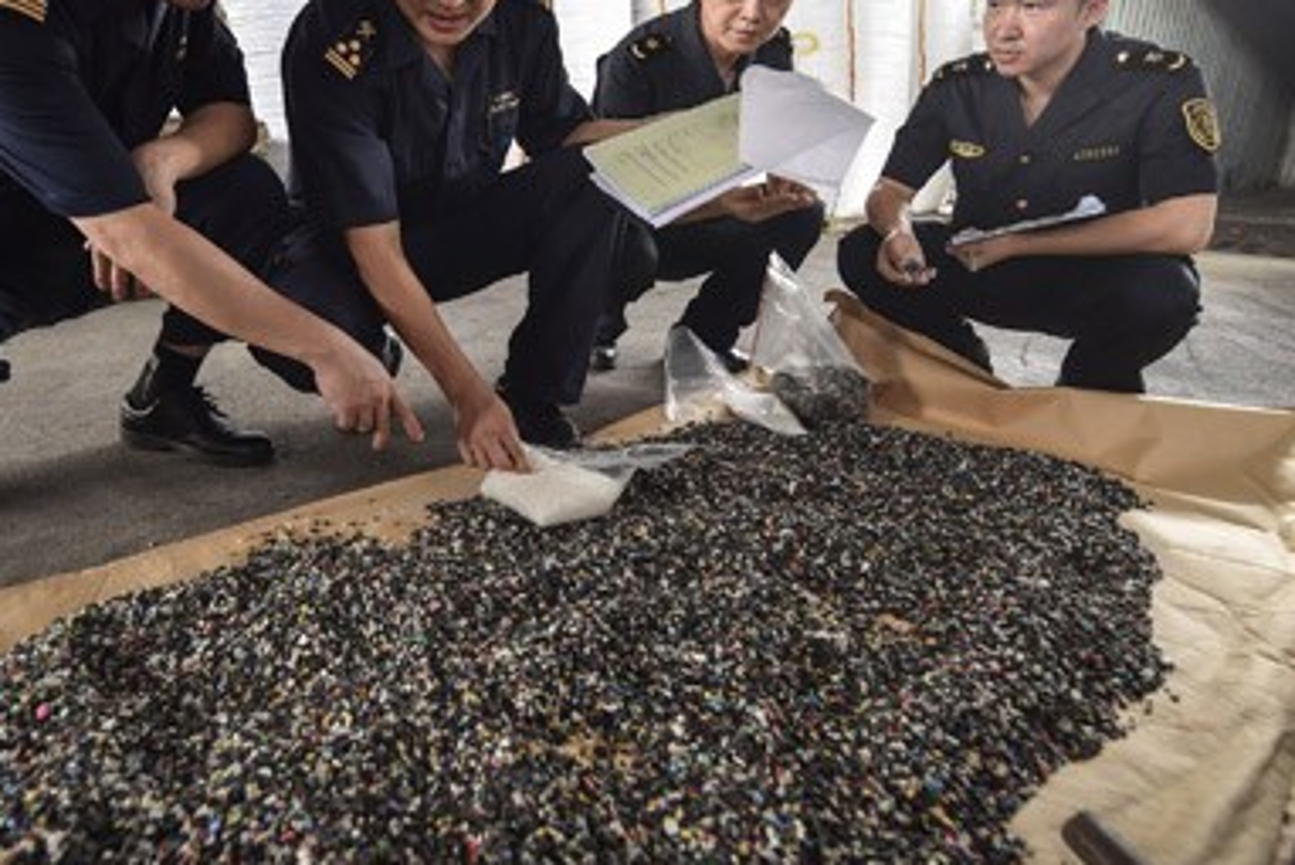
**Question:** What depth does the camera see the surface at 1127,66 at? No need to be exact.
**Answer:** Around 1.7 m.

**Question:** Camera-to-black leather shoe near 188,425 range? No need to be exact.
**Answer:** Around 1.6 m.

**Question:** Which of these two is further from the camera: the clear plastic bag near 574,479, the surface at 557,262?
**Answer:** The surface at 557,262.

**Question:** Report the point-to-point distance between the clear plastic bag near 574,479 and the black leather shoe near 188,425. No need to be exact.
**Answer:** Around 0.7 m.

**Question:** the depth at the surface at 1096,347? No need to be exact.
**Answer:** Around 1.7 m.

